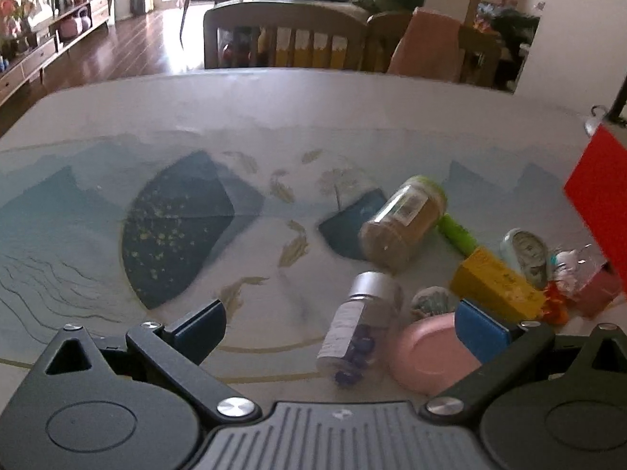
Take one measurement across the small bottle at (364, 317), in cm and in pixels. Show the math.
Real span ≈ 7.4 cm
Opposite edges: (336, 382), (384, 273)
Apparent span = sqrt((384 - 336)^2 + (382 - 273)^2) = 119 px
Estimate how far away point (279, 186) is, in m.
0.33
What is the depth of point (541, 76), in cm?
99.2
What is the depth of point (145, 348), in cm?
7.7
